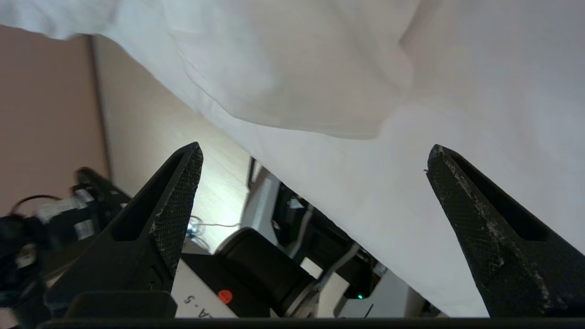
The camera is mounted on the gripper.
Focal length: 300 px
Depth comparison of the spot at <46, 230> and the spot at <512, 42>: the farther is the spot at <46, 230>.
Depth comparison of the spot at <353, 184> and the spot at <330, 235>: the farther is the spot at <330, 235>.
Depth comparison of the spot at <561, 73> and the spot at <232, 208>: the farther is the spot at <232, 208>.
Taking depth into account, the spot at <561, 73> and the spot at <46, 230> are 67 centimetres apart.
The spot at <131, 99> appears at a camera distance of 170 centimetres.
